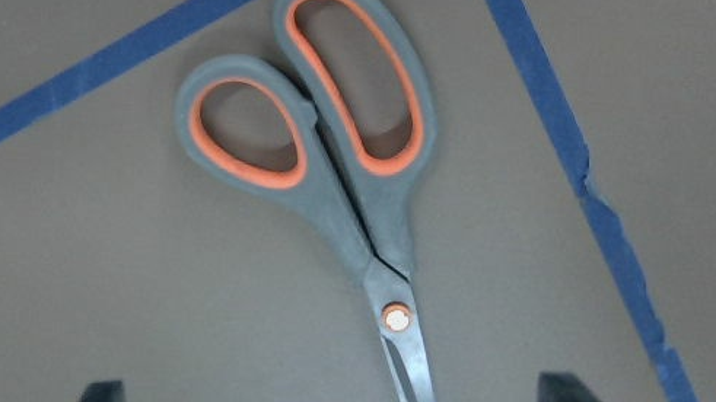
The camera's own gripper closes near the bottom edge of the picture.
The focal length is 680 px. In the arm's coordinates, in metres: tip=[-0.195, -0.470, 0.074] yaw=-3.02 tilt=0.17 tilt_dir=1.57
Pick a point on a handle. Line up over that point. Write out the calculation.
Handle: at (382, 182)
Where the gripper would land: (316, 250)
Error right in the picture: about 0.021 m
Error up in the picture: about 0.030 m
Picture right, in the arm's axes = (cos(yaw), sin(yaw)) = (cos(-3.02), sin(-3.02)) = (-0.993, -0.121)
Picture up, in the arm's axes = (-sin(yaw), cos(yaw)) = (0.121, -0.993)
Move = error right * picture right + error up * picture up = 0.021 * (-0.993, -0.121) + 0.030 * (0.121, -0.993) = (-0.017, -0.032) m
Target = tip + move = (-0.195, -0.470) + (-0.017, -0.032) = (-0.212, -0.502) m
Distance to move = sqrt((-0.017)^2 + (-0.032)^2) = 0.036 m
Lined up to begin with (within 0.02 m)? 0.036 >= 0.02, so no
